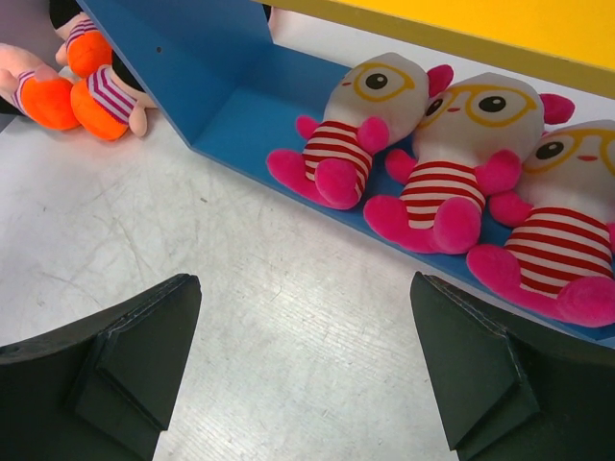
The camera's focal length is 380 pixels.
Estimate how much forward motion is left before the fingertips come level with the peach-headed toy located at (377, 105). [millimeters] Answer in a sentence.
Looking down the gripper's axis, the fingertips are behind the peach-headed toy located at (377, 105) by 242mm.

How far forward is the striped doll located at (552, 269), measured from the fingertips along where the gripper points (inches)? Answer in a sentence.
Looking down the gripper's axis, the fingertips are behind the striped doll located at (552, 269) by 3.4in.

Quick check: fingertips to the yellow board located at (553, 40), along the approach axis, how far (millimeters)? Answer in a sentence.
Ignoring sideways offset, the yellow board located at (553, 40) is ahead of the fingertips along the gripper's pointing direction by 63mm.

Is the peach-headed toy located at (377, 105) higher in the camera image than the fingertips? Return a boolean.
True.

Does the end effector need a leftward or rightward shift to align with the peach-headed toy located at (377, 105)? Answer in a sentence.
The lateral correction needed for the peach-headed toy located at (377, 105) is to the right.

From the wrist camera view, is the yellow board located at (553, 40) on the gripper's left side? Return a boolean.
False

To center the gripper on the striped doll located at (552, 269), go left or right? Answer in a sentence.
For alignment with the striped doll located at (552, 269), the direction of travel is right.

